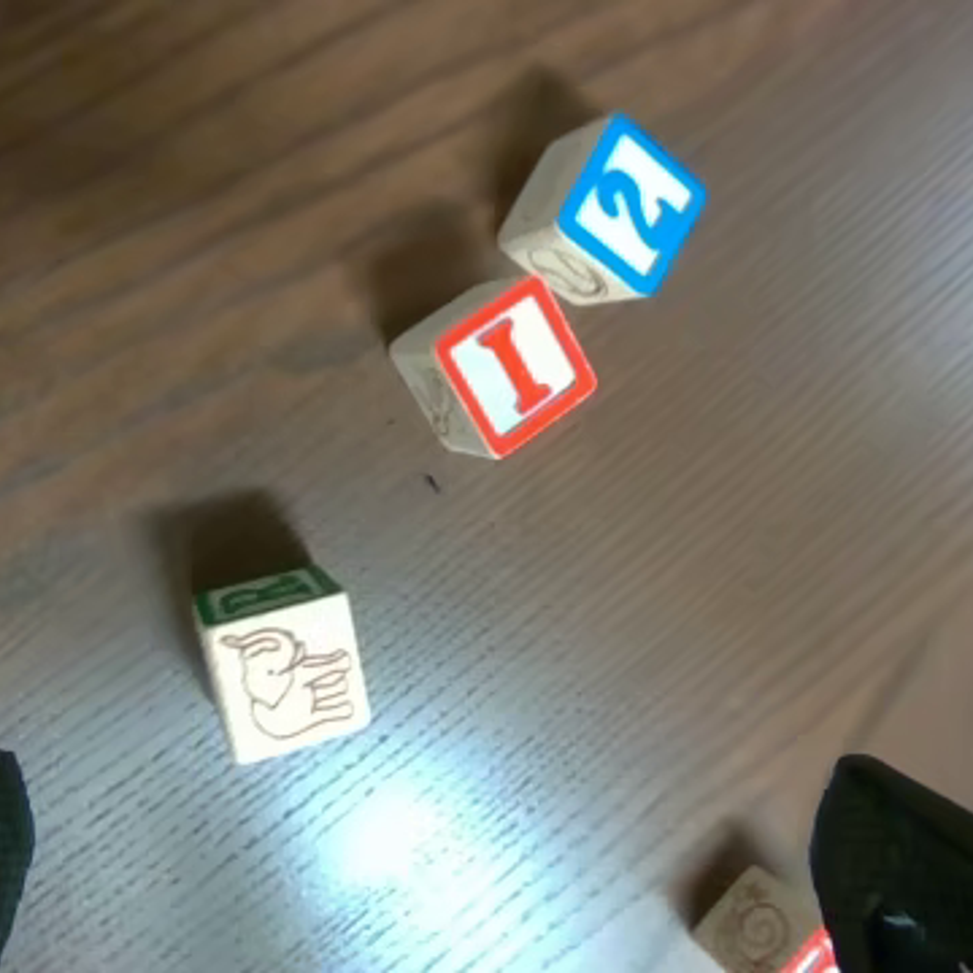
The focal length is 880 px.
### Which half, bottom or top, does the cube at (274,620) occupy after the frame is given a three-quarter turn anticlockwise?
top

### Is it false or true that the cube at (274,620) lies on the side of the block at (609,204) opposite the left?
false

